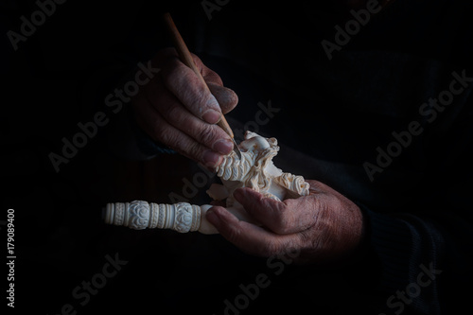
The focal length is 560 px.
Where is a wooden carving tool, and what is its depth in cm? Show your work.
Location: (192, 65)
Endpoints: (166, 14), (239, 158)
Apparent span = √((239 − 166)² + (158 − 14)²) = 161 px
Real span ≈ 13.7 cm
Depth = focal length × real span ÷ apparent span = 560 × 13.7 ÷ 161 = 47.7 cm
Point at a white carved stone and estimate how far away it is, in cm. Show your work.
Location: (232, 181)
Endpoints: (107, 222), (302, 177)
Apparent span = √((302 − 107)² + (222 − 177)²) = 200 px
Real span ≈ 17.9 cm
Depth = focal length × real span ÷ apparent span = 560 × 17.9 ÷ 200 = 50.1 cm
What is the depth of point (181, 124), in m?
0.484
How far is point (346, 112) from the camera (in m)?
0.593
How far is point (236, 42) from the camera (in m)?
0.633
